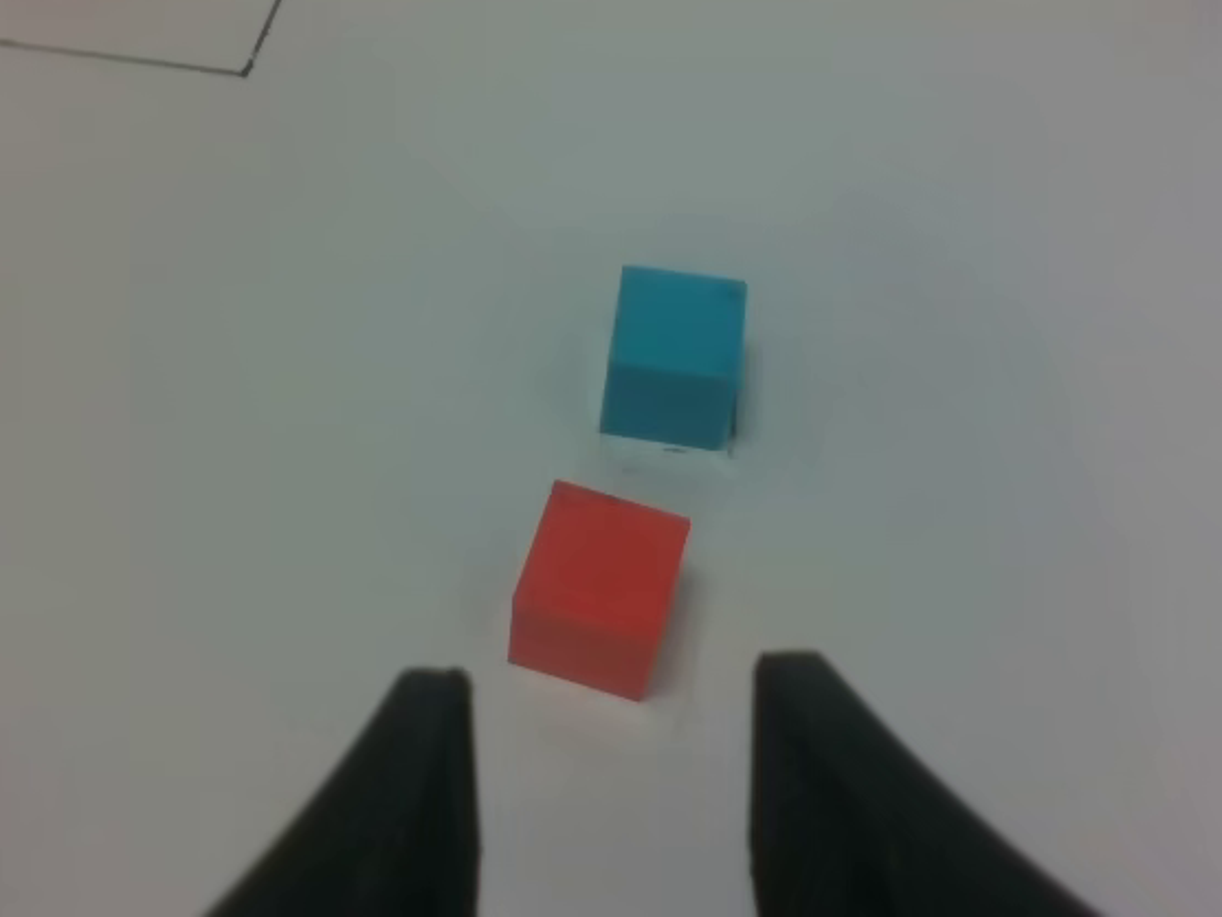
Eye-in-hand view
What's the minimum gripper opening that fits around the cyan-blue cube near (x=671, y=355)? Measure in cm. Somewhere near 4.2 cm.
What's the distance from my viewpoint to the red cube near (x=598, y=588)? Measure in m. It's roughly 0.363 m from the lens.
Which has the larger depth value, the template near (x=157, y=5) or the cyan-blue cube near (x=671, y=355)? I think the template.
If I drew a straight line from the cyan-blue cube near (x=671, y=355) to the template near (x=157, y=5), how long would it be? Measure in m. approx 0.285 m
